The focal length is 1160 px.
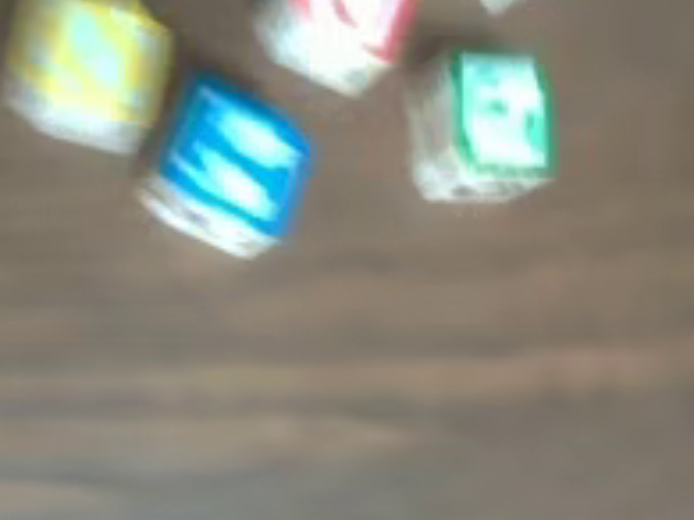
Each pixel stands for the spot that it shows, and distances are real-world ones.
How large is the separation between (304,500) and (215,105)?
0.12 metres

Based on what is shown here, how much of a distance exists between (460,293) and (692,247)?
8.5 centimetres

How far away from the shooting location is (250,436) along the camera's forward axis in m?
0.33

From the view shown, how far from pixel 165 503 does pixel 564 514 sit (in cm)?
12.5

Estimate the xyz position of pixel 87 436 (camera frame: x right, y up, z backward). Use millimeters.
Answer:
(-73, -49, -313)

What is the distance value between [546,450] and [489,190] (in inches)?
3.22

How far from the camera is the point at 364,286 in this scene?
35.1 cm

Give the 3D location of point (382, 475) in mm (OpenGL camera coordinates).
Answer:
(10, -64, -343)

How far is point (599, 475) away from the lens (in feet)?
1.21

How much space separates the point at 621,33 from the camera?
0.40 m

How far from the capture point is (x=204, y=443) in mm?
325

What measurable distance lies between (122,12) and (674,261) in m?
0.20

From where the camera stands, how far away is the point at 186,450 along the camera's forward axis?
12.71 inches

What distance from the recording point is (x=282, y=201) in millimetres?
314

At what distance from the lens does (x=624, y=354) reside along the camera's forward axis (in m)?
0.38

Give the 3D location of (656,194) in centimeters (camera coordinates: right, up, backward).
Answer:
(9.8, 2.0, -39.3)

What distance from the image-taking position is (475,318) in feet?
1.19

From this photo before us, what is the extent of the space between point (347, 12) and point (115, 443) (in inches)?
5.34
